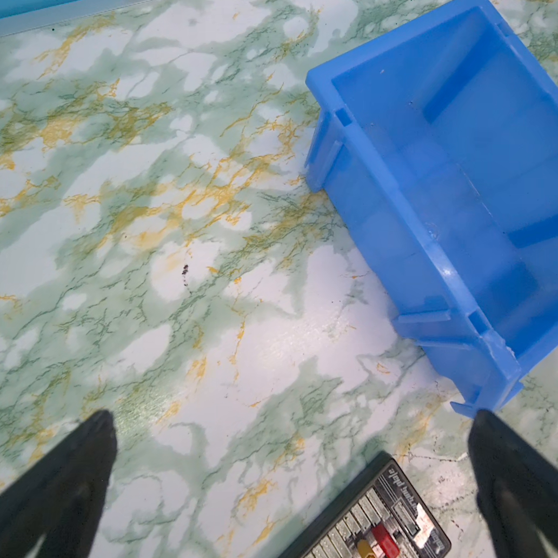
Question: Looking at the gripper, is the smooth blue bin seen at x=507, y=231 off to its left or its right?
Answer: right

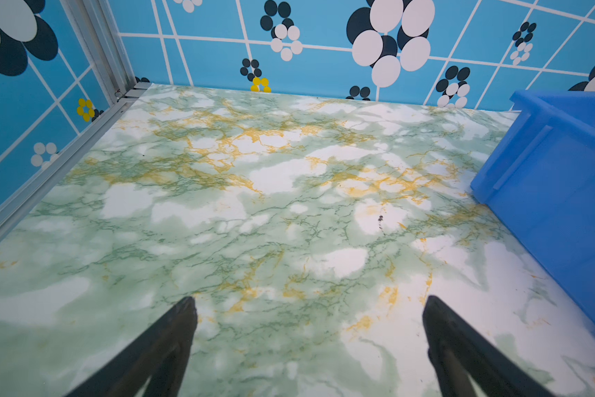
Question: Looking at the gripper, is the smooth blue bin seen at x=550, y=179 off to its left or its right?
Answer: right

